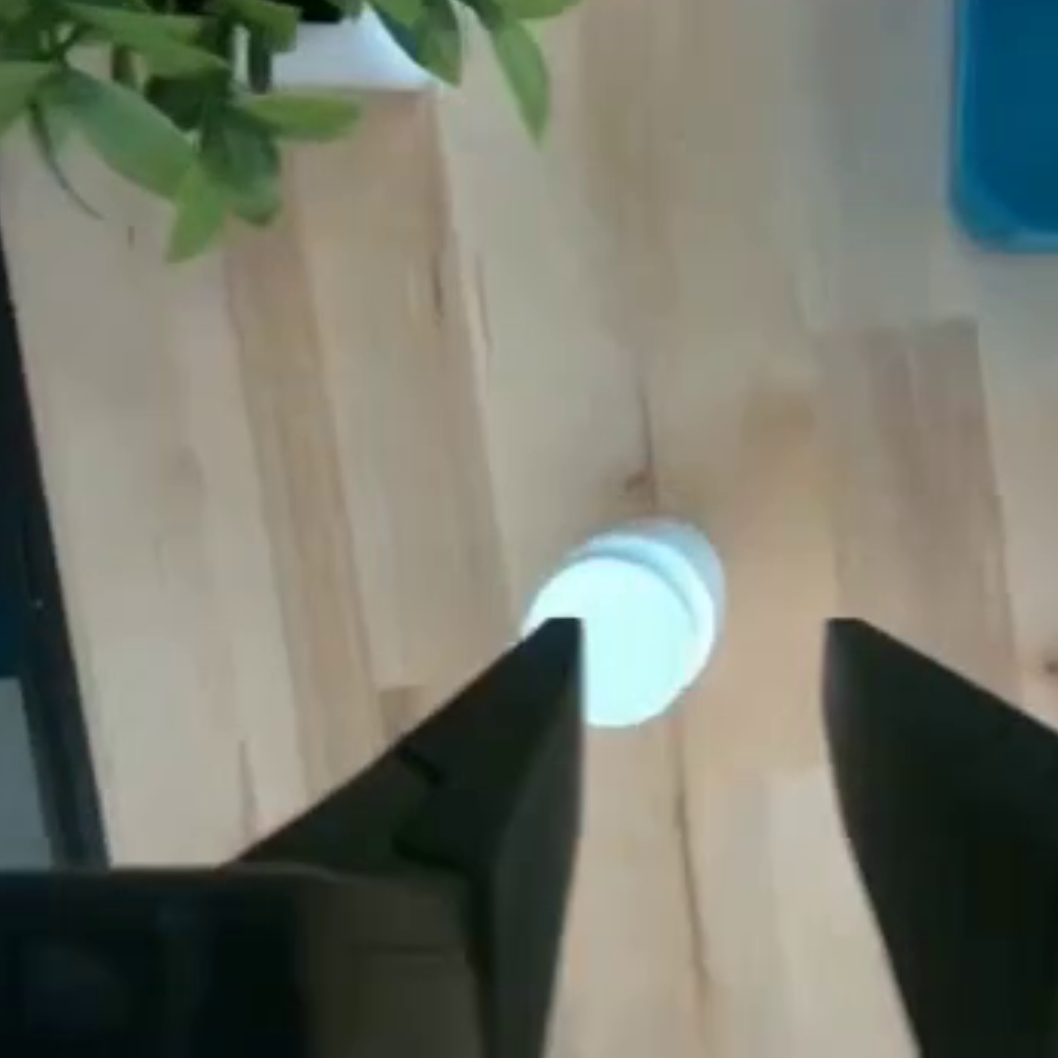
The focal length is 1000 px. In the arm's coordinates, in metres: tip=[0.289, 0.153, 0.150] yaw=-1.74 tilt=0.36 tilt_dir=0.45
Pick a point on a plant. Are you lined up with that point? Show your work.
Plant: pixel (117, 59)
Going straight down, the gripper lands at: (798, 529)
Offset right in the image ≈ -0.107 m
Offset up in the image ≈ 0.088 m
Image right, in the arm's axes = (cos(yaw), sin(yaw)) = (cos(-1.74), sin(-1.74)) = (-0.168, -0.986)
Image up, in the arm's axes = (-sin(yaw), cos(yaw)) = (0.986, -0.168)
Move = offset right * image right + offset up * image up = -0.107 * (-0.168, -0.986) + 0.088 * (0.986, -0.168) = (0.105, 0.091) m
New position = tip + move = (0.289, 0.153) + (0.105, 0.091) = (0.394, 0.244) m
Length of the move = sqrt(0.105^2 + 0.091^2) = 0.139 m
Lined up (within 0.02 m)? 0.139 >= 0.02, so no
